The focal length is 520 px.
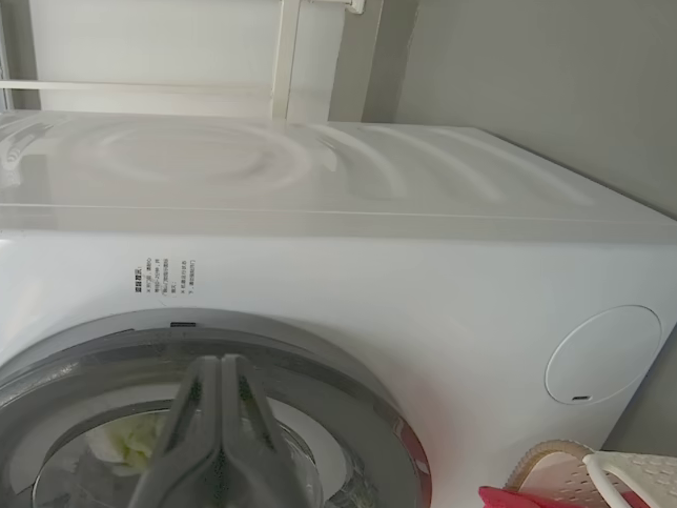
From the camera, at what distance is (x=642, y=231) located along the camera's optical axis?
0.468m

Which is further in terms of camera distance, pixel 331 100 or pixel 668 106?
pixel 331 100

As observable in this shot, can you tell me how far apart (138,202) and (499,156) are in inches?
15.89

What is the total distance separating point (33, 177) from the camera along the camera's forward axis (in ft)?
1.281

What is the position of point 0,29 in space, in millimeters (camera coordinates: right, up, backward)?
(-608, 418, -850)

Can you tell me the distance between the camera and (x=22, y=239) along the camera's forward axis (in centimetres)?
31.5

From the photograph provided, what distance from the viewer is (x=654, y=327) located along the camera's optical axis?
0.493 meters

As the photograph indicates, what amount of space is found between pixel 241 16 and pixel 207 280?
2.621 feet

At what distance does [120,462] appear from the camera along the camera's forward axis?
0.445 metres

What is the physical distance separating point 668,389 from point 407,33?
0.761 metres

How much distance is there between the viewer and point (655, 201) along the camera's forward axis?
0.547 m

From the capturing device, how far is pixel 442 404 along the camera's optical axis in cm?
48.2

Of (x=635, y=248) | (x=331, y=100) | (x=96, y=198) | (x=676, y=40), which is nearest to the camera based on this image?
(x=96, y=198)

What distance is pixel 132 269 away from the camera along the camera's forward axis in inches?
13.61

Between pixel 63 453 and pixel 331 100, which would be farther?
pixel 331 100

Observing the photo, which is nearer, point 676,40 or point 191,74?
point 676,40

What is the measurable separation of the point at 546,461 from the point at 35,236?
459 millimetres

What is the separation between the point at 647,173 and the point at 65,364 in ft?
1.778

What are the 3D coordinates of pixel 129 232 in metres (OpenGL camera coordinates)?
(-0.142, 0.015, -0.337)

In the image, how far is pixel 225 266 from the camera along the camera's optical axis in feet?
1.192

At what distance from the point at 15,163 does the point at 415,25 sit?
83.4 centimetres

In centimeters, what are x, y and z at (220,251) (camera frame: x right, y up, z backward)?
(-8.2, 0.1, -35.7)

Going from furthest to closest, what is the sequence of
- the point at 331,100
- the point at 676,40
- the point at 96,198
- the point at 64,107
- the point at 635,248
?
1. the point at 331,100
2. the point at 64,107
3. the point at 676,40
4. the point at 635,248
5. the point at 96,198
